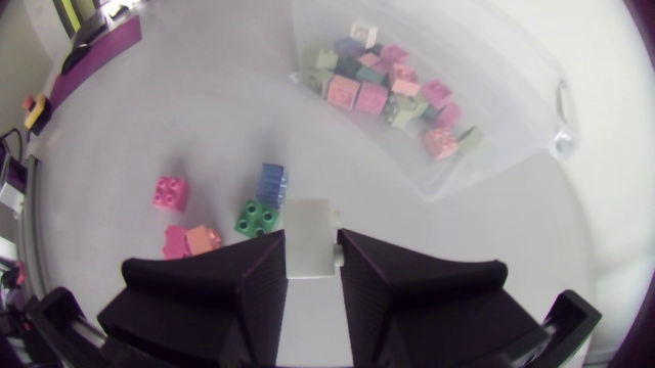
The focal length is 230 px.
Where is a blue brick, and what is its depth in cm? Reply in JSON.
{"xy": [273, 182], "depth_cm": 19.9}
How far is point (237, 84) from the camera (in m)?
0.289
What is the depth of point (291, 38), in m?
0.347
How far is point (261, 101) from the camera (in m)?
0.277
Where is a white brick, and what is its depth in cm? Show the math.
Pixel: (308, 238)
Opposite edges: (312, 199), (315, 277)
Size in the image = √((315 − 312)² + (277 − 199)²) = 78 px
Real size ≈ 3.5 cm
Depth = focal length × real size ÷ size in the image = 230 × 3.5 ÷ 78 = 10.3 cm
